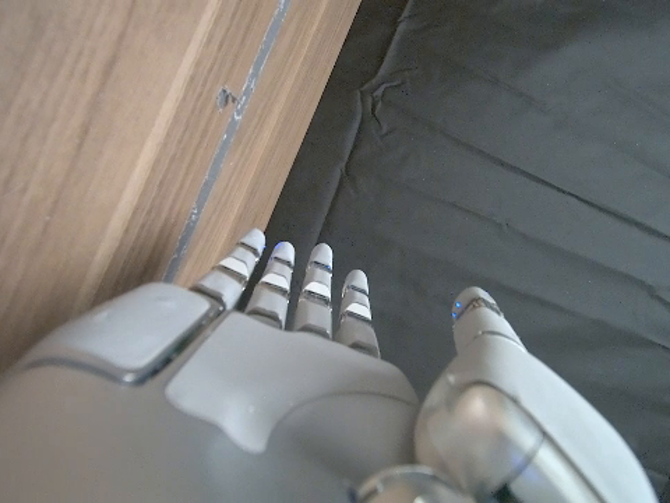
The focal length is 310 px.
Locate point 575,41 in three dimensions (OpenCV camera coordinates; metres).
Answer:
(0.395, -0.318, 0.514)

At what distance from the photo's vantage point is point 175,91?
0.161m

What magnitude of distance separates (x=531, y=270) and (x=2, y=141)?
1.969 ft

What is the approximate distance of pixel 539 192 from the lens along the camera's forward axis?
0.511 m

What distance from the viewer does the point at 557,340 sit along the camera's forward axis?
518mm

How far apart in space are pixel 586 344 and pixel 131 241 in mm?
664

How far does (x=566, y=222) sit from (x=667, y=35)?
333mm

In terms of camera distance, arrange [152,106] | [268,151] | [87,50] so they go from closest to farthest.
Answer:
1. [87,50]
2. [152,106]
3. [268,151]

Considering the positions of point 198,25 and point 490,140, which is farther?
point 490,140

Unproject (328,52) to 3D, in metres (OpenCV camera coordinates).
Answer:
(-0.008, -0.252, 0.436)

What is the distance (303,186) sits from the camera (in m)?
0.498

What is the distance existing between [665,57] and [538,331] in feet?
1.544

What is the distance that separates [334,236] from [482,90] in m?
0.325

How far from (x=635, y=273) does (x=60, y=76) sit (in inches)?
28.98

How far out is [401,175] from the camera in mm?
503

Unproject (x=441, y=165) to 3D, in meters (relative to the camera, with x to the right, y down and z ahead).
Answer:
(0.174, -0.128, 0.505)

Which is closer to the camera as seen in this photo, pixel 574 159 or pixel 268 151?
pixel 268 151

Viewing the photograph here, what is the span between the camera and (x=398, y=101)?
50.4 cm

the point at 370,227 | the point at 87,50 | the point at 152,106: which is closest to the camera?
the point at 87,50

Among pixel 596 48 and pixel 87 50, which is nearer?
pixel 87 50

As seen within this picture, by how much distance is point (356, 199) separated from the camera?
1.641ft

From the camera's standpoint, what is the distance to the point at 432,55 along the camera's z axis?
1.660 feet

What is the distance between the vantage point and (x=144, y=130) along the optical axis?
15.1cm
